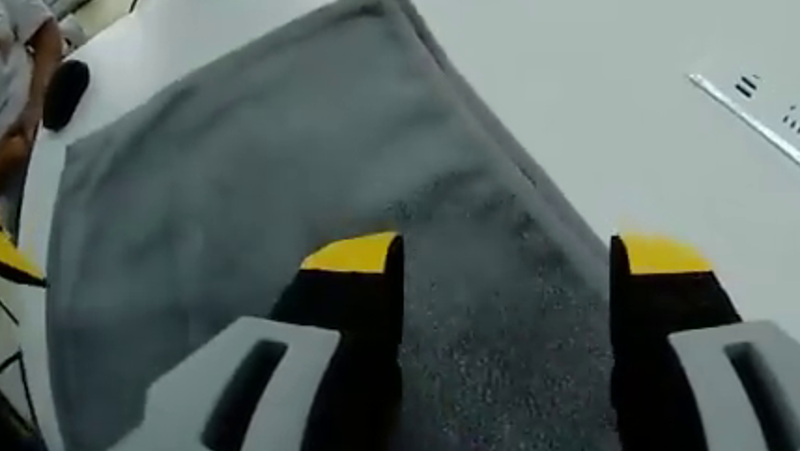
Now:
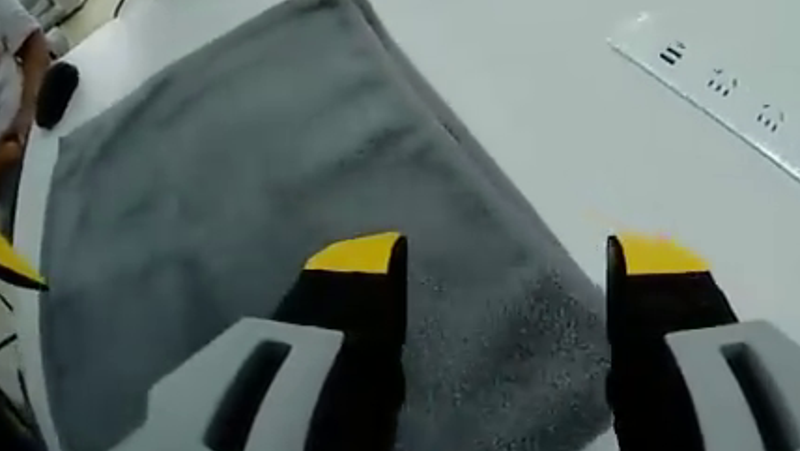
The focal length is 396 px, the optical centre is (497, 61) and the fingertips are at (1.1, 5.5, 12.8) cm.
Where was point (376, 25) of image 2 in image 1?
[427, 38]
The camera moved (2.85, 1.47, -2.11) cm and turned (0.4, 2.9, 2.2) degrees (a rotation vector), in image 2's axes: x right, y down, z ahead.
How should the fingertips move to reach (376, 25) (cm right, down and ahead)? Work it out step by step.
In image 1: (427, 38)
Lens distortion: too large to triangulate
Depth ≈ 29.7 cm
Right of the camera ≈ -9.4 cm
Down from the camera ≈ -2.8 cm
Offset = (right, down, depth) - fingertips = (-9.4, -2.8, 29.7) - (1.1, 5.5, 12.8) = (-10.5, -8.3, 16.9) cm
Between the fingers? no
